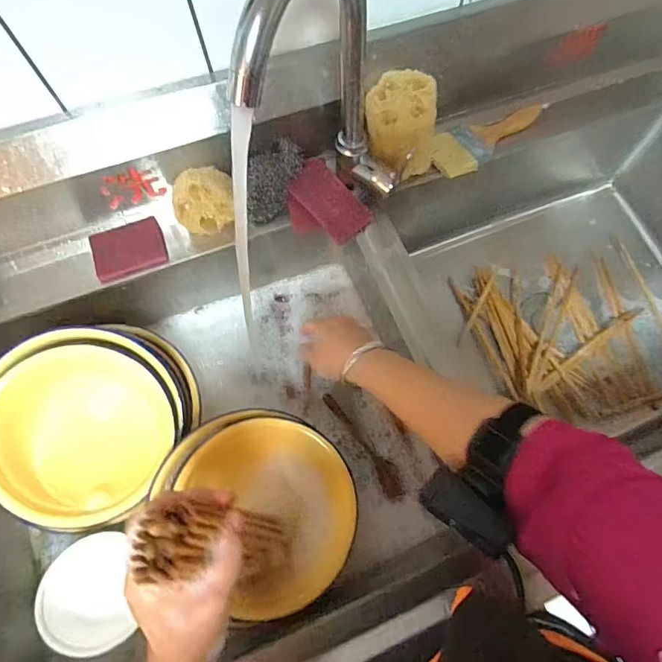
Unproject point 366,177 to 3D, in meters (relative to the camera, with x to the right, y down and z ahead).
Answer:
(0.044, -0.184, 0.523)

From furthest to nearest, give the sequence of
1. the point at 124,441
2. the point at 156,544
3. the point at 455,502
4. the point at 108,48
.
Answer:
the point at 124,441, the point at 108,48, the point at 455,502, the point at 156,544

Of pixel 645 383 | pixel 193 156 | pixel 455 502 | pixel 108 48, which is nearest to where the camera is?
pixel 455 502

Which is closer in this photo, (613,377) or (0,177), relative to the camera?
(0,177)

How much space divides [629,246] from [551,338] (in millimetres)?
249

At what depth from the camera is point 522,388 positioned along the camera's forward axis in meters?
0.650

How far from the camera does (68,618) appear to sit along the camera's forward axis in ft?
1.569

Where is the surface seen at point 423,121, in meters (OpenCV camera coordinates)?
(0.103, -0.233, 0.479)

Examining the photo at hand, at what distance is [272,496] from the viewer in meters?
0.523

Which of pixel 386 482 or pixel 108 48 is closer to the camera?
pixel 108 48

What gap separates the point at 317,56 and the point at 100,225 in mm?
320

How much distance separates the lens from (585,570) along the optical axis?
0.802ft

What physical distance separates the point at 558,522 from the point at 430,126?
0.416 m

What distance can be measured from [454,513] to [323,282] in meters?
0.428

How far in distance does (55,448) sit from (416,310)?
17.98 inches

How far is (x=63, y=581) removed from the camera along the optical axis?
19.18 inches

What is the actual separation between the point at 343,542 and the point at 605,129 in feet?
2.540

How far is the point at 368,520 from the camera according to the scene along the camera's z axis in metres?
0.558

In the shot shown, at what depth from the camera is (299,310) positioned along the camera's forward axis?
2.221 feet

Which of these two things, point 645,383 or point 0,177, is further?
point 645,383

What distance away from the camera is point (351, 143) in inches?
19.85

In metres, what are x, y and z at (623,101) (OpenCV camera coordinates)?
(0.478, -0.374, 0.686)

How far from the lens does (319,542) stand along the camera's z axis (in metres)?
0.493
